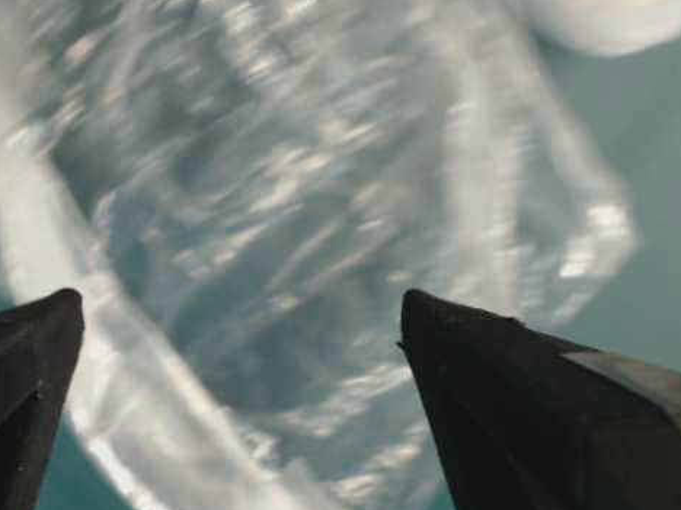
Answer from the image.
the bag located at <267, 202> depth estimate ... 297 millimetres
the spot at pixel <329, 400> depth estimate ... 306 millimetres
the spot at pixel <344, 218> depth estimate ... 317 millimetres
